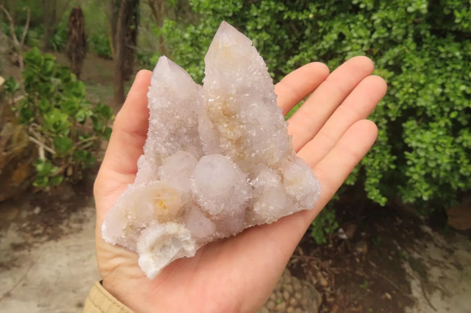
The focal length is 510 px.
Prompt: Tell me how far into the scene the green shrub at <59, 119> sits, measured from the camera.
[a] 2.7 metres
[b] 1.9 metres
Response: [b] 1.9 metres

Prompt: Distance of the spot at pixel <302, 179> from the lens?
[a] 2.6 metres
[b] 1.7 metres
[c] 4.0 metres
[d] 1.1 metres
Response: [d] 1.1 metres

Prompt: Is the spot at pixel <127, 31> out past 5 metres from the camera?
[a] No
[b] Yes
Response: [a] No

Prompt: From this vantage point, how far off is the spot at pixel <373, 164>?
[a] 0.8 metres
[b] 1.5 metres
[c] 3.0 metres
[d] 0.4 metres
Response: [b] 1.5 metres

